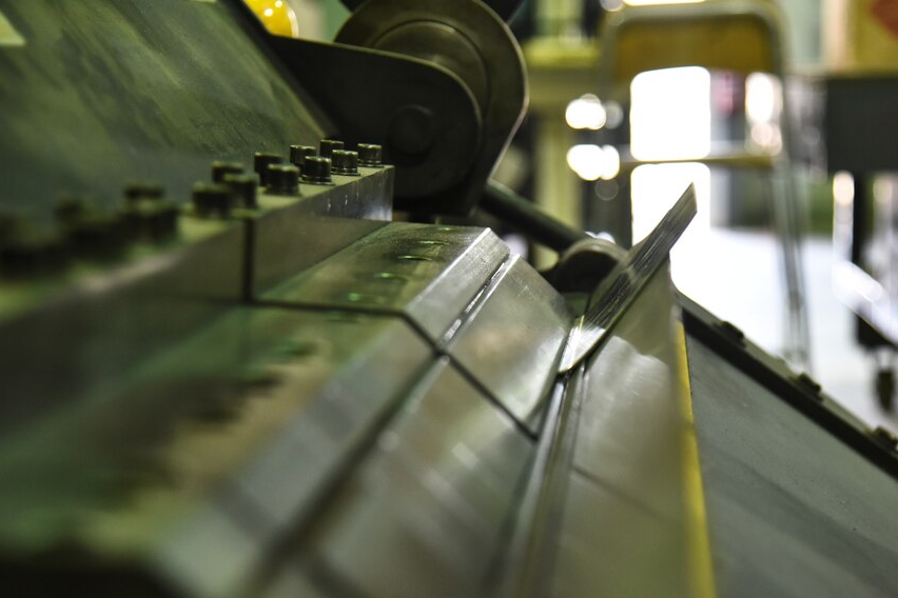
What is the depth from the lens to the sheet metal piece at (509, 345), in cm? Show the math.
Edge pixels: (557, 292), (486, 392)
True size parallel to the image plane ≈ 8.0 cm
Size in the image = √((557 − 486)² + (392 − 292)²) = 123 px
Focal length ≈ 1220 px
Depth = focal length × true size / size in the image = 1220 × 8.0 / 123 = 79.3 cm
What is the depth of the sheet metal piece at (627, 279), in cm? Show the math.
Edge pixels: (695, 193), (558, 367)
True size parallel to the image plane ≈ 17.9 cm
Size in the image = √((695 − 558)² + (367 − 193)²) = 221 px
Depth = focal length × true size / size in the image = 1220 × 17.9 / 221 = 98.8 cm
